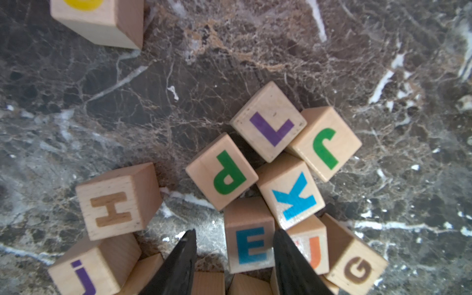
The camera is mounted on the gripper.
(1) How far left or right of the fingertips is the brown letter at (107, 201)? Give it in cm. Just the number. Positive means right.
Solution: -6.5
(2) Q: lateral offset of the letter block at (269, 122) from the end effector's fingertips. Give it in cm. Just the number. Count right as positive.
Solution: 2.0
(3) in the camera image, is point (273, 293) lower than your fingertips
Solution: yes
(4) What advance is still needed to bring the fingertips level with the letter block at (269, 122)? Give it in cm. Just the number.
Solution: 2.0
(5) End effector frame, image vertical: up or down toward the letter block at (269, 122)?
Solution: up
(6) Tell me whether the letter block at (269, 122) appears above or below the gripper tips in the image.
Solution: above
